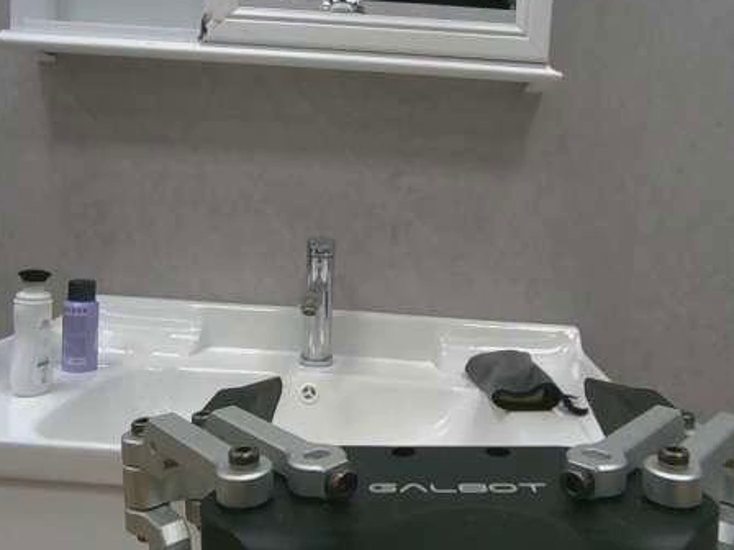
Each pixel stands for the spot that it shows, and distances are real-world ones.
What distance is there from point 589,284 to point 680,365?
19.4 centimetres

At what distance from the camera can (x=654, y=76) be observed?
899mm

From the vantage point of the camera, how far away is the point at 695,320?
37.37 inches

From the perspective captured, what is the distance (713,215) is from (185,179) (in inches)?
31.37

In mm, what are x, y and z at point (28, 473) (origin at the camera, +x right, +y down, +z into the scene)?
(-287, 169, 566)

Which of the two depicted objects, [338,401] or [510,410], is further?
[338,401]

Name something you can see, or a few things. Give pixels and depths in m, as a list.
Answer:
- black cap (35, 275): 0.738 m
- small purple bottle (81, 326): 0.831 m

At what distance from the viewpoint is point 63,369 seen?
2.748 ft

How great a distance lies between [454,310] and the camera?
3.197ft

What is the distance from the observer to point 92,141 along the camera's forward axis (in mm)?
976

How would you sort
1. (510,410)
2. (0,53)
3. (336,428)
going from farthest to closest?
(0,53), (336,428), (510,410)

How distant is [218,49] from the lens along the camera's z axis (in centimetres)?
83.3

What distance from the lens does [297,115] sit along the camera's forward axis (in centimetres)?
94.7

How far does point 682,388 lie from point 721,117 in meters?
0.42

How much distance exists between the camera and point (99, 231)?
3.271ft

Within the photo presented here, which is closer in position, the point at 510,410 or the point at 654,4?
the point at 510,410

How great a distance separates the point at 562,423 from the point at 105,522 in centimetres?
48.8

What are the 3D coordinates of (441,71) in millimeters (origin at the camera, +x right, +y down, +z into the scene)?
(98, -268, 821)
